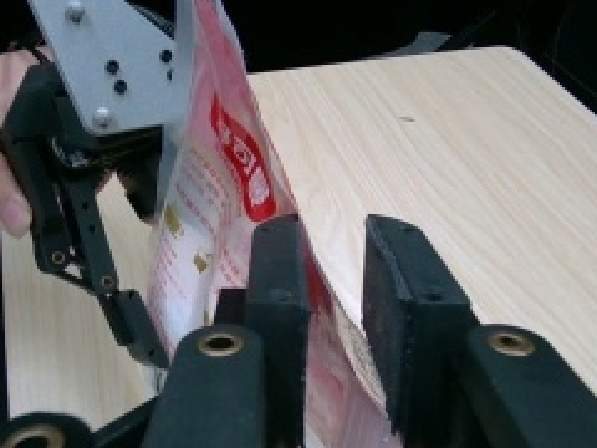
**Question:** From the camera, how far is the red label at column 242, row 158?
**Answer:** ~5.8 inches

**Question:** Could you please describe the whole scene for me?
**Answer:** A pink and clear plastic bag with red and white printing is held upright over a light wood-grain table. Black gripper jaws are in the foreground, with the edge of the bag between them. On the left is another black gripper mechanism with a grey metal plate, and part of a person's hand is visible beside it.

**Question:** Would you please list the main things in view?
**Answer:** Plastic bag, black grippers, grey metal plate, wooden table, part of a hand.

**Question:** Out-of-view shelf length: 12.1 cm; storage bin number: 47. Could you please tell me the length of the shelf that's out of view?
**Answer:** It's 12.1 cm.

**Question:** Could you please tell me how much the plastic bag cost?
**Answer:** I'm sorry, but the photo doesn't show what the bag cost.

